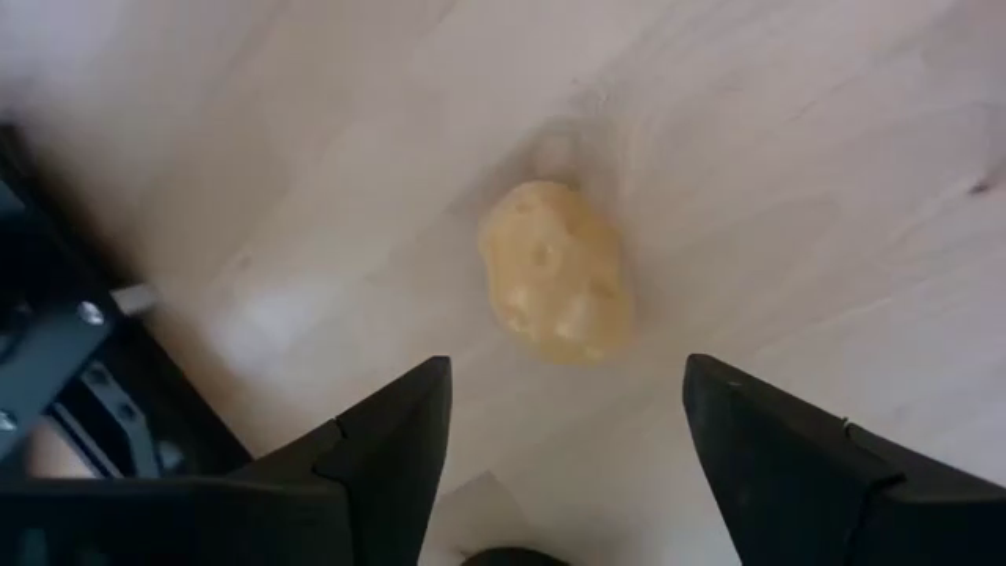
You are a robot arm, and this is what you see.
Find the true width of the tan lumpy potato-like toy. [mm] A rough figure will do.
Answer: The breadth of the tan lumpy potato-like toy is about 42 mm.
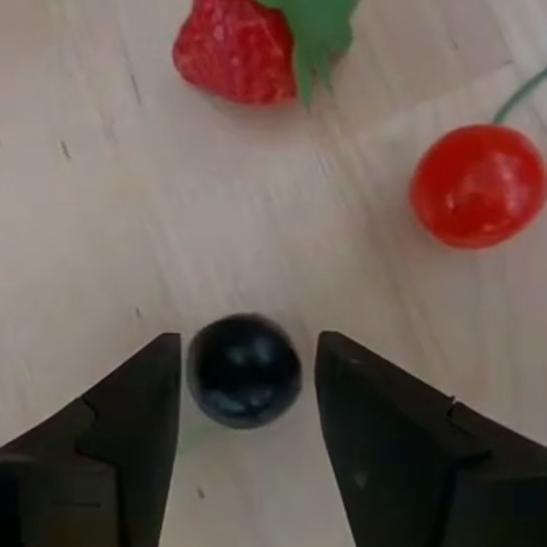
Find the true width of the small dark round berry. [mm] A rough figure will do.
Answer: The breadth of the small dark round berry is about 23 mm.
